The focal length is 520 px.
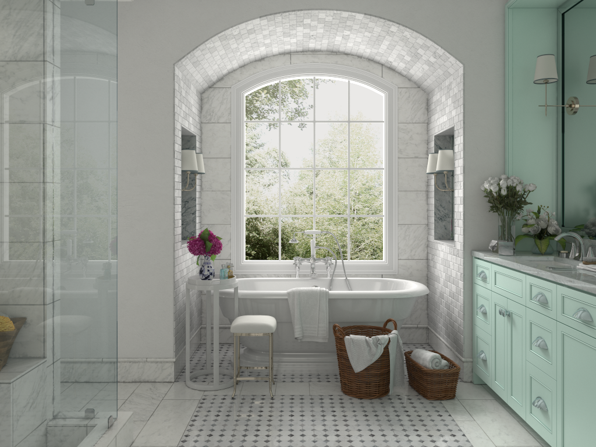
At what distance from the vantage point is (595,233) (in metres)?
3.82

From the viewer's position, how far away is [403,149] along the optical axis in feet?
18.6

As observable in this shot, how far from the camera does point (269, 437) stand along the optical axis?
3414mm

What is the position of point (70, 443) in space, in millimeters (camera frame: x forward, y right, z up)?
(2581, -1141, -1208)

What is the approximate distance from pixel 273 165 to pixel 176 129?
630 centimetres

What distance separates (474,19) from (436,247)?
222 cm

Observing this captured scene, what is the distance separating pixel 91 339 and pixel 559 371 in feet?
8.71

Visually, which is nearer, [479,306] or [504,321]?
[504,321]

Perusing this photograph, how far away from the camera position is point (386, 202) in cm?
566

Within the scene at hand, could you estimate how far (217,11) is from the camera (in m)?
4.46

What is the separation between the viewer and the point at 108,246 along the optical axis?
3.11 m

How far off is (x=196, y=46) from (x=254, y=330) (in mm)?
2444

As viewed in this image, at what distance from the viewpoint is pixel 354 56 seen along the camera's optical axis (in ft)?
18.6

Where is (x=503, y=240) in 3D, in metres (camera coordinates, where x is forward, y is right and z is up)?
(4.18, 1.67, -0.32)

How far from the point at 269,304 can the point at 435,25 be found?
2.84 m

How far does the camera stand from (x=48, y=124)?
7.72ft

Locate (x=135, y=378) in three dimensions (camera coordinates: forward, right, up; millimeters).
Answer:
(4456, -1406, -1523)

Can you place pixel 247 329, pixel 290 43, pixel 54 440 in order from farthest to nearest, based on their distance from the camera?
pixel 290 43
pixel 247 329
pixel 54 440

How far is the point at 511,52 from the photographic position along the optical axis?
173 inches

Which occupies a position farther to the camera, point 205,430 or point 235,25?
point 235,25

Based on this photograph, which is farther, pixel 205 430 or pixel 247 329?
pixel 247 329

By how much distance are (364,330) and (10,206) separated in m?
3.38

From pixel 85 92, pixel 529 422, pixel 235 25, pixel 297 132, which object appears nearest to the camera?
pixel 85 92
